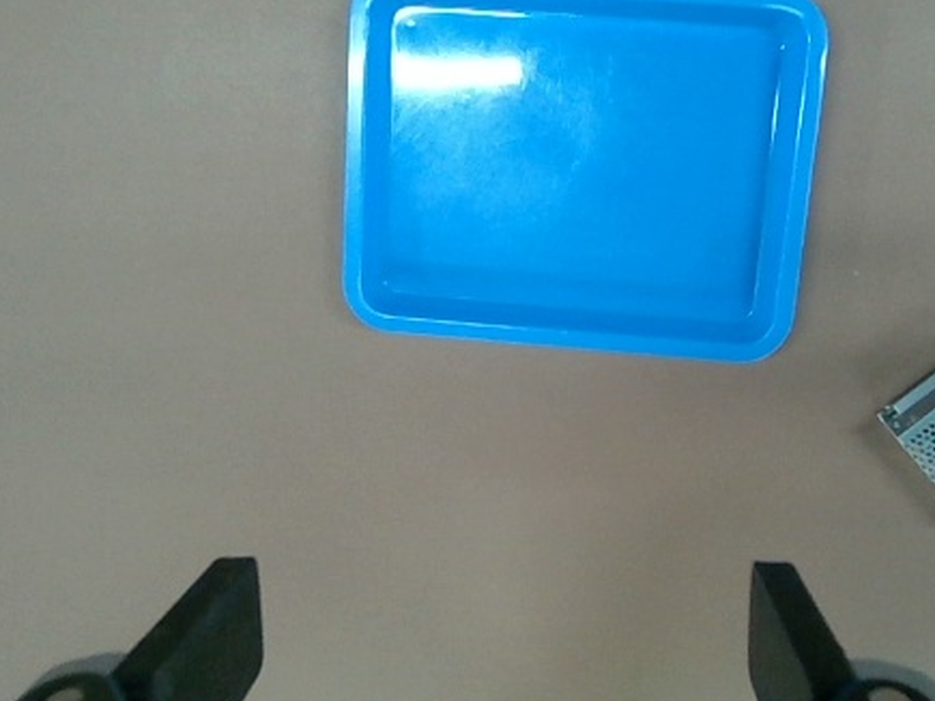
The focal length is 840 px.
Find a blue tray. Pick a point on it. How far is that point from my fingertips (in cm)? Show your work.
Where the fingertips would meet: at (504, 608), depth ≈ 16.4 cm
Blue tray: at (581, 317), depth ≈ 63.6 cm
Ahead = object depth - fingertip depth = 63.6 - 16.4 = 47.2 cm
Right of the fingertips ≈ 2.9 cm
Down from the fingertips ≈ -4.4 cm
Distance = √(ahead² + right² + down²) = √(47.2² + 2.9² + (-4.4)²) = 47.5 cm
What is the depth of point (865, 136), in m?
0.610
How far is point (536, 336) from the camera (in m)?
0.624
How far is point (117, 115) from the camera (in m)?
0.636
